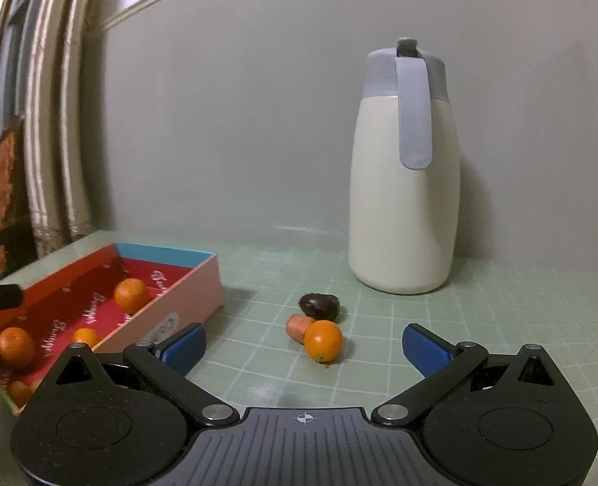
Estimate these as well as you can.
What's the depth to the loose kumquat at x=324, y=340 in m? 0.215
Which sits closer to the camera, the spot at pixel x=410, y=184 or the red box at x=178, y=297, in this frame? red box at x=178, y=297
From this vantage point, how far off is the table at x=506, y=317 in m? 0.253
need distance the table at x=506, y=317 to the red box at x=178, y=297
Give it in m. 0.321
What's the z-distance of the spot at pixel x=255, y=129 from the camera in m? 0.473
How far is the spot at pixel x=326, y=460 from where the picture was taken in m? 0.043
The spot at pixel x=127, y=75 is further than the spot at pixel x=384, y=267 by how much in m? 0.208
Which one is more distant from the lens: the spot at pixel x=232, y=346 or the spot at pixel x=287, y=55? spot at pixel x=287, y=55
